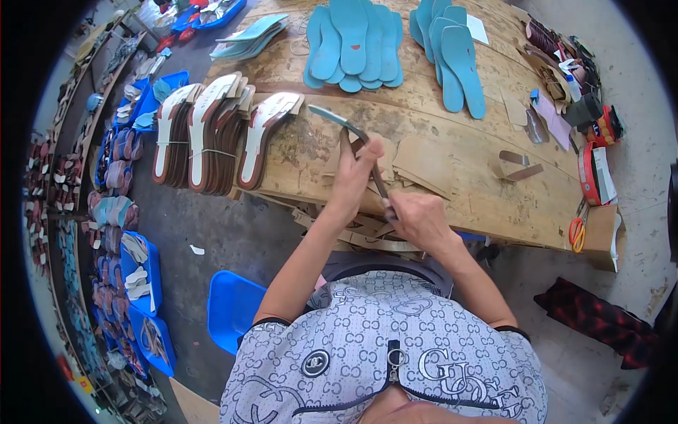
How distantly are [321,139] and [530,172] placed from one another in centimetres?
53.7

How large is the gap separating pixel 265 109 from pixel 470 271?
0.490 metres

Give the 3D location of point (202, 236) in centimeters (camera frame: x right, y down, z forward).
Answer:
(-102.4, 16.2, 119.5)

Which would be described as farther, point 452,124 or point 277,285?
point 452,124

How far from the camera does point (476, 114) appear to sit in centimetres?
42.5

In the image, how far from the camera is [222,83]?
0.308 meters

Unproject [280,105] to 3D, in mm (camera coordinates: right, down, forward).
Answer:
(-155, -223, 398)

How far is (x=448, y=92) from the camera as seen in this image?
0.411 metres

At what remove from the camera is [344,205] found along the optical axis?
0.294m

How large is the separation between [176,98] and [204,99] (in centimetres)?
9.4

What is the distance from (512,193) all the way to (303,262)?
19.28 inches

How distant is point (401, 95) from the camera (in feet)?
1.433

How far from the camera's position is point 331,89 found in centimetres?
44.1

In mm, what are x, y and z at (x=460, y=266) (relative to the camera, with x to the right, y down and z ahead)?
(165, 84, 304)

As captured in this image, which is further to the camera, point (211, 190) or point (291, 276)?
point (211, 190)

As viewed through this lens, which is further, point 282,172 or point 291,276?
point 282,172

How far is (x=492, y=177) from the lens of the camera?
425 mm

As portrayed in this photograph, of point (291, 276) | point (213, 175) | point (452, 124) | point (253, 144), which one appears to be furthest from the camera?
point (452, 124)

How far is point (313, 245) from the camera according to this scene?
0.301 m

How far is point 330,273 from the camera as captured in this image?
1.525ft

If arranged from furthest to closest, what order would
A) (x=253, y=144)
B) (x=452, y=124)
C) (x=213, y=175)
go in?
1. (x=452, y=124)
2. (x=253, y=144)
3. (x=213, y=175)

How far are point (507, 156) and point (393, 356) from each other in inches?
20.50

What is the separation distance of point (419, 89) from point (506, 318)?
1.709ft
